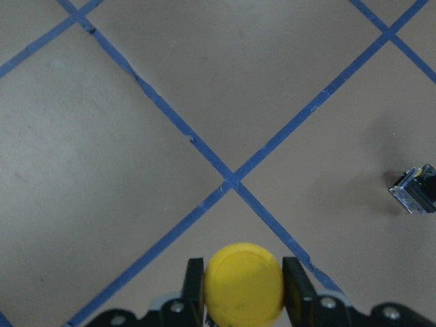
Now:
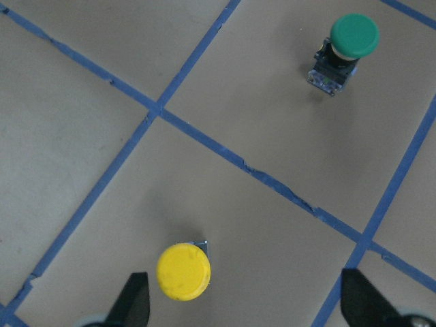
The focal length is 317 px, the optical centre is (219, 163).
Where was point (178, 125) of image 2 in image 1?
[251, 203]
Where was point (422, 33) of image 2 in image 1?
out of view
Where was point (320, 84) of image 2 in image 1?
[402, 199]
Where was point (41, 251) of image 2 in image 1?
[86, 303]
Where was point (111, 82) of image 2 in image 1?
[192, 141]
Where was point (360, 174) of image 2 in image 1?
[418, 299]
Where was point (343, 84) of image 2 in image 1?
[430, 212]
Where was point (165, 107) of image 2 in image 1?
[241, 181]
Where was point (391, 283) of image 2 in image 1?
out of view
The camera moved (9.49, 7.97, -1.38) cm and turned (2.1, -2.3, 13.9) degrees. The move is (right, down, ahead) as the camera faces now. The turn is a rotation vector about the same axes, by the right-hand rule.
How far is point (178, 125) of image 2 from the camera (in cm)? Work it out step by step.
Same point in image 1: (251, 203)
Lens distortion: small
With the camera's turn undone = (251, 203) rotated by (-2.1, 2.3, -13.9) degrees = (274, 204)
Parallax in x = 274 - 178 = 96 px
Pixels from centre = 274 - 219 = 55 px
Depth = (focal length · move right - pixels from centre · move ahead) / parallax = (317 · 9.49 - 55 · (-1.38)) / 96 = (3008.33 - (-75.9)) / 96 = 3084.23 / 96 = 32.1 cm
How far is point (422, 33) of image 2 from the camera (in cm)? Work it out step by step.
Same point in image 1: out of view, so can't triangulate
Depth ≈ 32.8 cm
